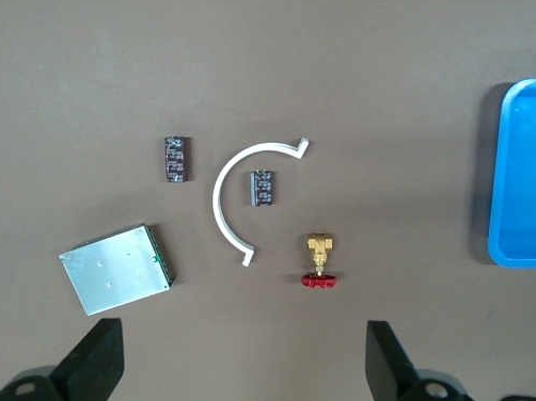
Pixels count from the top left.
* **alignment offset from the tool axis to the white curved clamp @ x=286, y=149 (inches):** 1.2 to the right; 3.0 up
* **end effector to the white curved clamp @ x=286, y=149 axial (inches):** 15.9
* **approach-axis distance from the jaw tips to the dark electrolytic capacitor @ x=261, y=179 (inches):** 16.0
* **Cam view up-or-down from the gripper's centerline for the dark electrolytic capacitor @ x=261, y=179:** up
